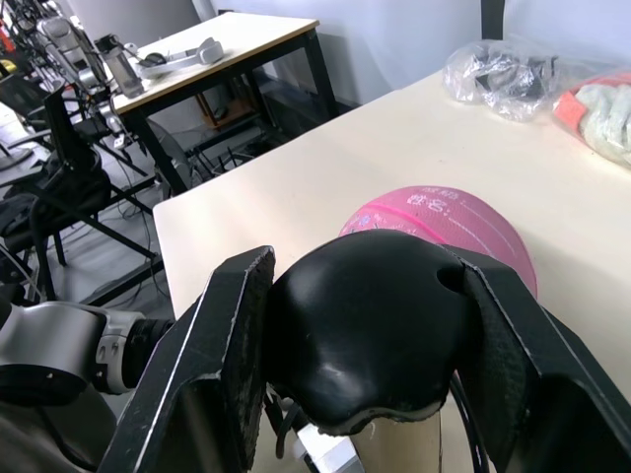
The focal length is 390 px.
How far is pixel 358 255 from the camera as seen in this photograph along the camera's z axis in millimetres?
83

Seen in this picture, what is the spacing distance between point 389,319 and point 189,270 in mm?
579

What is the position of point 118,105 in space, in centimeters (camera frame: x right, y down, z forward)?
(-70.5, -45.2, 137.2)

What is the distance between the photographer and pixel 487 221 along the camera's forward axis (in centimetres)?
29.0

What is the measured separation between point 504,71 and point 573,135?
0.175 meters

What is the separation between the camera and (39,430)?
0.338m

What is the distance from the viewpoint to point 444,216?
0.286 meters

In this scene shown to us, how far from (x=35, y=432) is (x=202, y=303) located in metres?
0.373

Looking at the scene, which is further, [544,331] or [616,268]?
[616,268]

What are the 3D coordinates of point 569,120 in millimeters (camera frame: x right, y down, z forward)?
(374, -164, 564)

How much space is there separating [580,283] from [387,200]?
0.799ft

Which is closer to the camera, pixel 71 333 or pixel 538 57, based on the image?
pixel 71 333

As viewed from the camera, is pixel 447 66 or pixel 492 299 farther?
pixel 447 66

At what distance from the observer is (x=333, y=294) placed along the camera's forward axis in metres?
0.076

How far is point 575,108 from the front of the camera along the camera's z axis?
551 millimetres

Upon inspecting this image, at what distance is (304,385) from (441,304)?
1.16 inches

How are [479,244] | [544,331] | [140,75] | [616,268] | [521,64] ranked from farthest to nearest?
[140,75], [521,64], [616,268], [479,244], [544,331]

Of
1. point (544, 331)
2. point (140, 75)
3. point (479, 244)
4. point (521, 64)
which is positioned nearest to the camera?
point (544, 331)

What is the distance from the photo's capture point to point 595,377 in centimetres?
5.8

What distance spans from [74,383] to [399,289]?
0.335 m

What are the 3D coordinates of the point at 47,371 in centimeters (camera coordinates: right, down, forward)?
(-21.1, 10.9, 30.0)

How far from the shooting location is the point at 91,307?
1.124 ft

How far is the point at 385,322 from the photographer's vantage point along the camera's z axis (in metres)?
0.070
